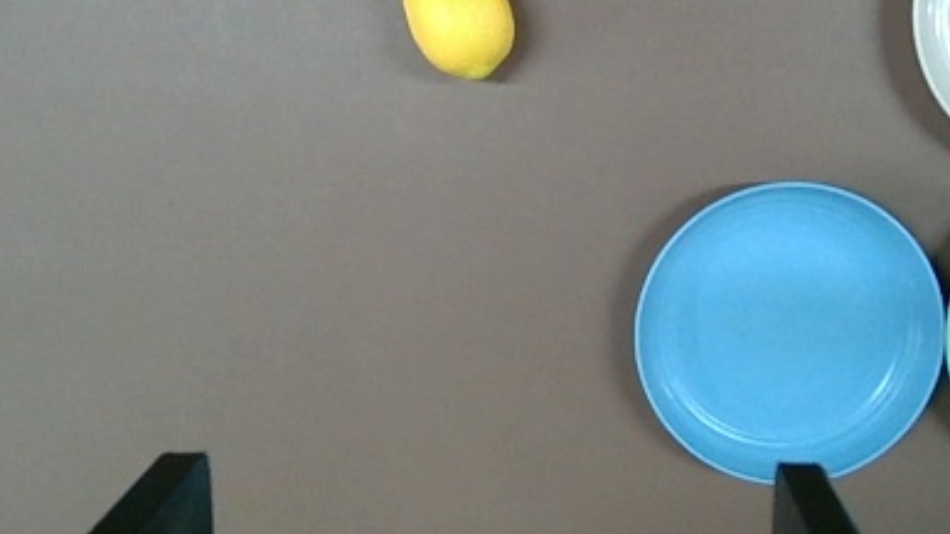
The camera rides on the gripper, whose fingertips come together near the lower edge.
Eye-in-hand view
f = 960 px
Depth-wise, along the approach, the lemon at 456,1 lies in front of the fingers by 39.8 centimeters.
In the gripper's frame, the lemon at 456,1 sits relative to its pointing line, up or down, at 11.3 centimeters up.
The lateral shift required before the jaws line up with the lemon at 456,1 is 4.7 centimeters to the left.
